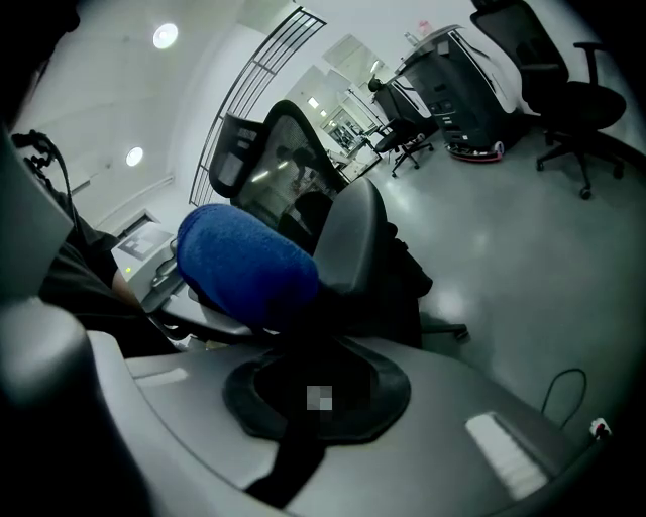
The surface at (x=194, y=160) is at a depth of 317.6 cm.
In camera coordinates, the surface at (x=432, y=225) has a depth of 102.9 cm.
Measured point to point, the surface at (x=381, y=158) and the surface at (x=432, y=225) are 255.0 cm apart.
